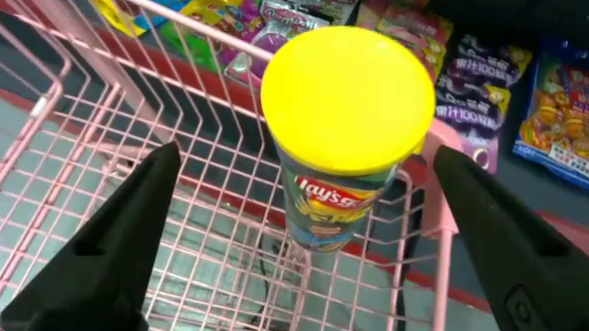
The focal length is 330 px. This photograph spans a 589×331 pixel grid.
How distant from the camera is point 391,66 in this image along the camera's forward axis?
0.450ft

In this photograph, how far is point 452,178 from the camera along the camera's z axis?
0.372ft

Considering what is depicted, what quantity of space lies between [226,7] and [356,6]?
21.8 centimetres

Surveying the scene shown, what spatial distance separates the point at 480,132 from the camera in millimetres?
470

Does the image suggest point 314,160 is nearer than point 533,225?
No

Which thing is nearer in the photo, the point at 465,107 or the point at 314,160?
the point at 314,160

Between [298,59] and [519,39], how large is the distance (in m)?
0.576

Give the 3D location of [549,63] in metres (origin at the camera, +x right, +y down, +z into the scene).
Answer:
(0.389, -0.156, 0.510)

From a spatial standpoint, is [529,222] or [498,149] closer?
[529,222]

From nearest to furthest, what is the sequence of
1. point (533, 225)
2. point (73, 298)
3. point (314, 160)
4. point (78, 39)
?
point (73, 298)
point (533, 225)
point (314, 160)
point (78, 39)

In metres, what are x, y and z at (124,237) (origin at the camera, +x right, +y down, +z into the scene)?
(-0.043, 0.018, 0.082)

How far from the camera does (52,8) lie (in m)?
0.300

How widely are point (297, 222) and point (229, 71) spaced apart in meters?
0.318

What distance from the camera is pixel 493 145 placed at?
0.465m

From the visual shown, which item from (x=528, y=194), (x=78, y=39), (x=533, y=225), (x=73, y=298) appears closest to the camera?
(x=73, y=298)

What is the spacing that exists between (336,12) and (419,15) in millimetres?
138

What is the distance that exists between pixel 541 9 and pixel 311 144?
0.574 metres

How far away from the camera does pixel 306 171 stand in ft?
0.449

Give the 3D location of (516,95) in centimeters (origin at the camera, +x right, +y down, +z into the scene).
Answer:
(34.1, -10.7, 51.1)

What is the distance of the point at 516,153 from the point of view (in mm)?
464

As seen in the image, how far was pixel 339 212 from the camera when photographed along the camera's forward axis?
172 mm

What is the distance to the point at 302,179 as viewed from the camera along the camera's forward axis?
0.148 m

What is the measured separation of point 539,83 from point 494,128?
102 millimetres
